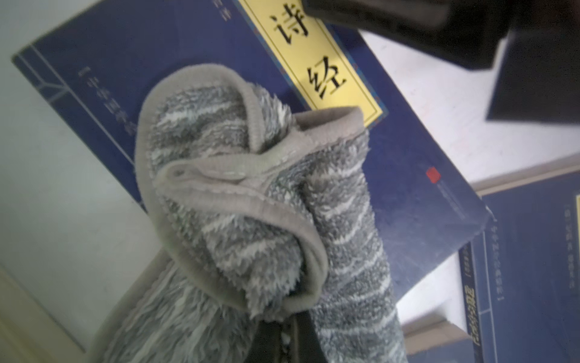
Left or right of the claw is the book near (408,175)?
Right.
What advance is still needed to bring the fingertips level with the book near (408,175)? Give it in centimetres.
About 3.2 cm.
